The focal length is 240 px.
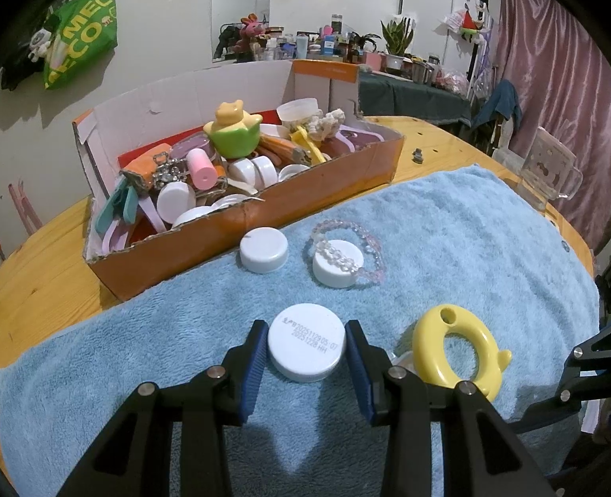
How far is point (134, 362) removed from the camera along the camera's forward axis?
0.334 feet

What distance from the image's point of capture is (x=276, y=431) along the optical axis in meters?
0.088

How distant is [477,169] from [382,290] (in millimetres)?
305

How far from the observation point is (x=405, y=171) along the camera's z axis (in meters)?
0.271

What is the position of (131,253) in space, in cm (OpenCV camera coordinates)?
(-9.6, 0.1, 10.9)

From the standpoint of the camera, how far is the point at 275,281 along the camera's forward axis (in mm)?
146

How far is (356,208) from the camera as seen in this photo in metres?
0.198

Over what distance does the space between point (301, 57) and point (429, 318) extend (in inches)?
46.26

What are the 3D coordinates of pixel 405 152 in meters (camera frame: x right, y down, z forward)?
(0.146, -0.144, 0.316)

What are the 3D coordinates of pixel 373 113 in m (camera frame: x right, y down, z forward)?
(0.220, -0.444, 0.683)

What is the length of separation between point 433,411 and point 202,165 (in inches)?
6.79

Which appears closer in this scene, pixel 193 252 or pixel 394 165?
pixel 193 252

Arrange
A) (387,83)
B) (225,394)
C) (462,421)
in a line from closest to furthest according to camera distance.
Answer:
(462,421) → (225,394) → (387,83)

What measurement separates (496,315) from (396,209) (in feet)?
0.407

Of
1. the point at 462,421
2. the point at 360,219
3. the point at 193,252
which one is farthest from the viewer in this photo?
the point at 360,219

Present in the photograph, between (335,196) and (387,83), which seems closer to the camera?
(335,196)

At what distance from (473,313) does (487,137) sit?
2.159 meters

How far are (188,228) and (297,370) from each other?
93mm

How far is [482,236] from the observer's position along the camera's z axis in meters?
0.186

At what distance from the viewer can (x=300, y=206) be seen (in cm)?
17.6

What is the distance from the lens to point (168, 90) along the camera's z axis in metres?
0.211

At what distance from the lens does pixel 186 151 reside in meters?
0.161

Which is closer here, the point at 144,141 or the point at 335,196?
the point at 335,196
